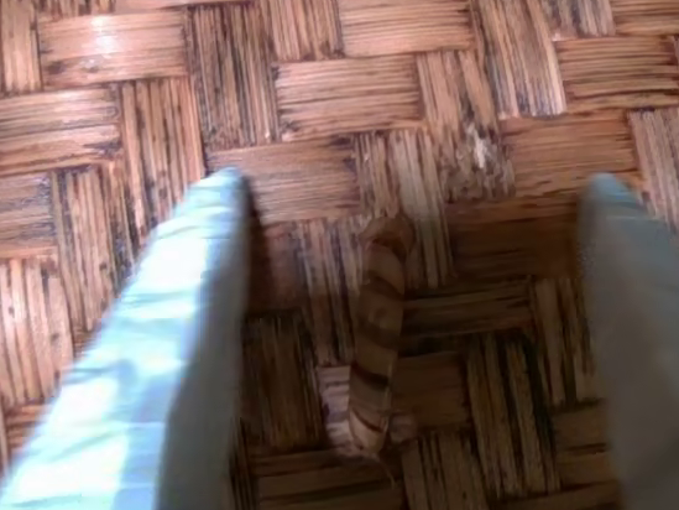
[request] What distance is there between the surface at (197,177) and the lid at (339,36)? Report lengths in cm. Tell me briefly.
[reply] 3.6 centimetres or so.
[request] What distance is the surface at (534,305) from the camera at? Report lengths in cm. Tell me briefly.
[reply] Depth: 14.1 centimetres.
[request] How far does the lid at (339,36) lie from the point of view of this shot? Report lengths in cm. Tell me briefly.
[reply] Close to 14.2 centimetres.
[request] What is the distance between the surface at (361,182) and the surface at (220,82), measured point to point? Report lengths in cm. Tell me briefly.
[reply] 3.1 centimetres or so.
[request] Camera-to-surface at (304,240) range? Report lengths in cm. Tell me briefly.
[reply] Approximately 13.8 centimetres.
